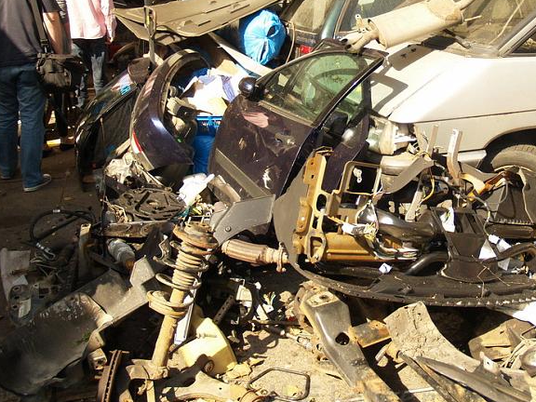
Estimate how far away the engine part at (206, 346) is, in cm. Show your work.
Edge pixels: (191, 338), (234, 365)
True size ≈ 25.1 cm
Apparent size = √((234 − 191)² + (365 − 338)²) = 51 px
Focal length ≈ 670 px
Depth = focal length × true size / apparent size = 670 × 25.1 / 51 = 329.7 cm
